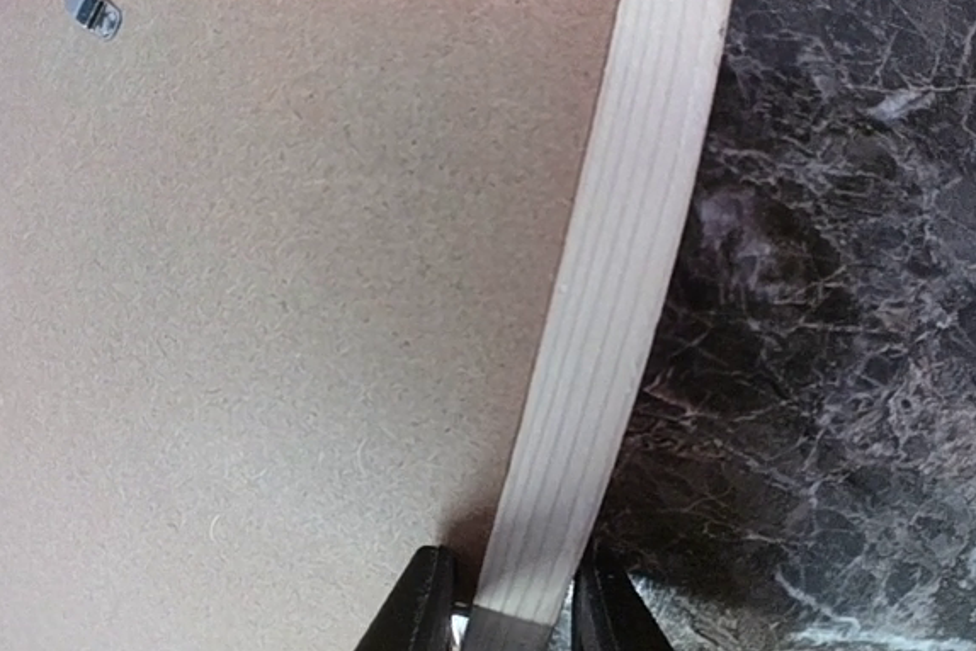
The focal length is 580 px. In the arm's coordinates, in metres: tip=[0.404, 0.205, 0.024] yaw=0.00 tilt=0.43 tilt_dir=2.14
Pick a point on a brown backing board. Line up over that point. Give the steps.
Brown backing board: at (276, 209)
Going straight down, the gripper lands at: (513, 570)
Error right in the image ≈ -0.044 m
Error up in the image ≈ 0.063 m
Image right, in the arm's axes = (cos(yaw), sin(yaw)) = (cos(0.00), sin(0.00)) = (1.000, 0.000)
Image up, in the arm's axes = (-sin(yaw), cos(yaw)) = (0.000, 1.000)
Move = error right * image right + error up * image up = -0.044 * (1.000, 0.000) + 0.063 * (0.000, 1.000) = (-0.044, 0.063) m
Target = tip + move = (0.404, 0.205) + (-0.044, 0.063) = (0.360, 0.268) m
Length of the move = sqrt((-0.044)^2 + 0.063^2) = 0.077 m
Lined up before moving (within 0.02 m)? 0.077 >= 0.02, so no
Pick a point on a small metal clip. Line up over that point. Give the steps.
Small metal clip: at (90, 11)
Going straight down, the gripper lands at: (513, 570)
Error right in the image ≈ -0.103 m
Error up in the image ≈ 0.115 m
Image right, in the arm's axes = (cos(yaw), sin(yaw)) = (cos(0.00), sin(0.00)) = (1.000, 0.000)
Image up, in the arm's axes = (-sin(yaw), cos(yaw)) = (0.000, 1.000)
Move = error right * image right + error up * image up = -0.103 * (1.000, 0.000) + 0.115 * (0.000, 1.000) = (-0.103, 0.115) m
Target = tip + move = (0.404, 0.205) + (-0.103, 0.115) = (0.301, 0.320) m
Length of the move = sqrt((-0.103)^2 + 0.115^2) = 0.154 m
Lined up before moving (within 0.02 m)? 0.154 >= 0.02, so no
